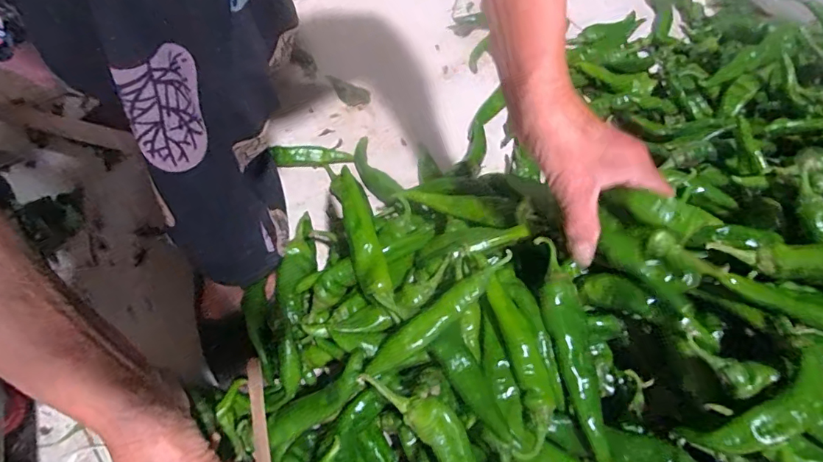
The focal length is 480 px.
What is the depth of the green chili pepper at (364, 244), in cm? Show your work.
Edge pixels: (343, 167), (397, 323)
Real span ≈ 13.9 cm
Span in pixels = sqrt((397 - 343)^2 + (323 - 167)^2) = 165 px
Depth = focal length * real span / span in pixels = 480 * 13.9 / 165 = 40.4 cm
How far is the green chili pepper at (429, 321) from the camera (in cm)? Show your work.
Edge pixels: (366, 374), (512, 254)
Real span ≈ 14.0 cm
Span in pixels = sqrt((512 - 366)^2 + (374 - 254)^2) = 189 px
Depth = focal length * real span / span in pixels = 480 * 14.0 / 189 = 35.6 cm
